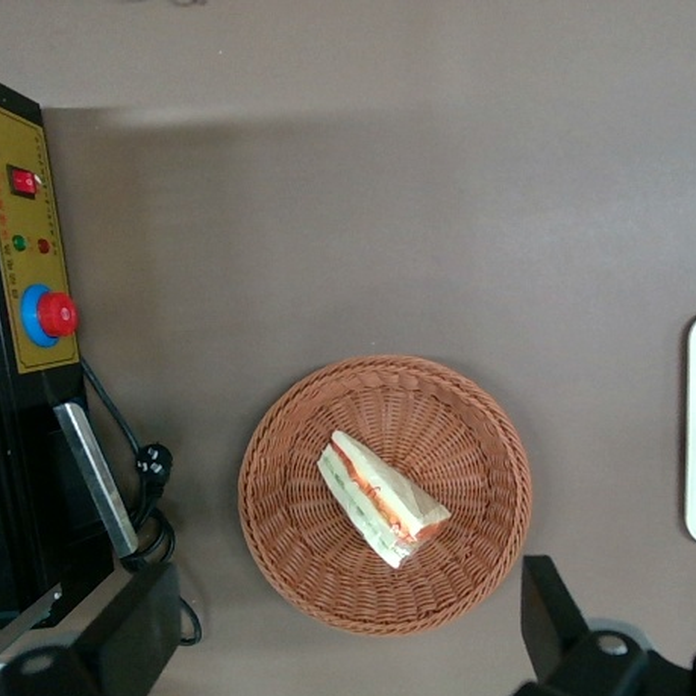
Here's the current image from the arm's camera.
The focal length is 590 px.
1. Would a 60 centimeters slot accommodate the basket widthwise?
Yes
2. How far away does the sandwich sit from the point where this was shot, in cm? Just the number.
54.4
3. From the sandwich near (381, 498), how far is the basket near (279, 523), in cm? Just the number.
14.0
